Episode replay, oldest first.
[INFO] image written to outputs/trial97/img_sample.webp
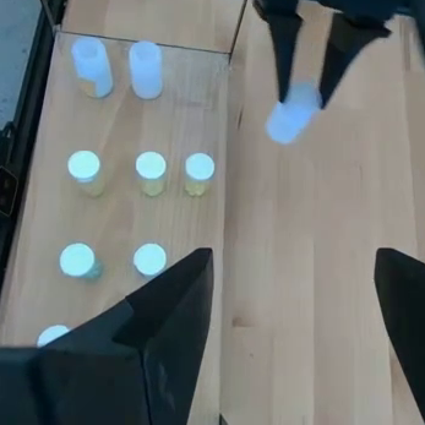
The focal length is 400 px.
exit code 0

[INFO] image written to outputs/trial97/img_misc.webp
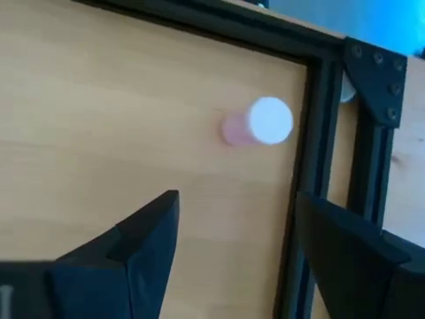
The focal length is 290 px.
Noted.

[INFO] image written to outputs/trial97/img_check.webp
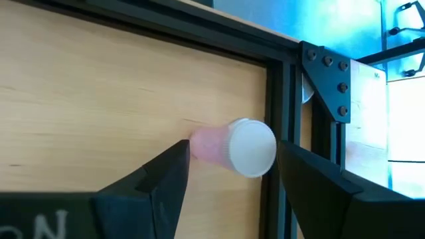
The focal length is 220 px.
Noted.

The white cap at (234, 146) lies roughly 0.013 m from the fingertips.
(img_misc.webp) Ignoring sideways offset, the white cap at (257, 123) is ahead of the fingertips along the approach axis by 0.064 m.
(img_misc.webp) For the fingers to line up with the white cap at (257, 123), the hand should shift 0.017 m to the right.
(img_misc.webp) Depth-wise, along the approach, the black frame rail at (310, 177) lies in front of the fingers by 0.111 m.
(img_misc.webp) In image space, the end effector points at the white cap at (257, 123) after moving up.
